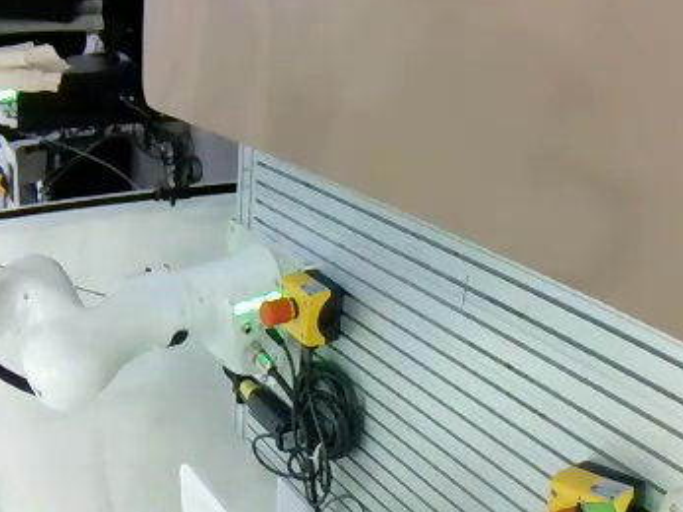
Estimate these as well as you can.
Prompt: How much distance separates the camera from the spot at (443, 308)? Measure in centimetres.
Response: 79.6

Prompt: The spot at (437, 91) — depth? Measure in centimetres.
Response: 56.2

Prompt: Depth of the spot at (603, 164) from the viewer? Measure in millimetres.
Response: 445

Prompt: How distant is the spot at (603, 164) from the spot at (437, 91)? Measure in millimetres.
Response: 166

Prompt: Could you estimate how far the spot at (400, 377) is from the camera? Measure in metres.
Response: 0.883

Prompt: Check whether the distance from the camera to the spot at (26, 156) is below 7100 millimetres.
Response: Yes.

